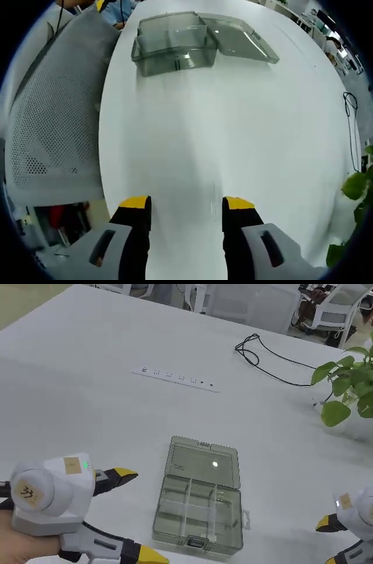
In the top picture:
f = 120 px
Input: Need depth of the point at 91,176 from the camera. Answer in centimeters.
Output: About 13.2 centimeters.
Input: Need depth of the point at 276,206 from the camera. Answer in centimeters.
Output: About 11.9 centimeters.
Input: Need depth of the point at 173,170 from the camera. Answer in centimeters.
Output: About 13.7 centimeters.
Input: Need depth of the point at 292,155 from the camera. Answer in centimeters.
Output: About 13.1 centimeters.
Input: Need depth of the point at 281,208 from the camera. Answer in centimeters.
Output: About 11.8 centimeters.
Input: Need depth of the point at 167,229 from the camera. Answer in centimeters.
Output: About 12.3 centimeters.
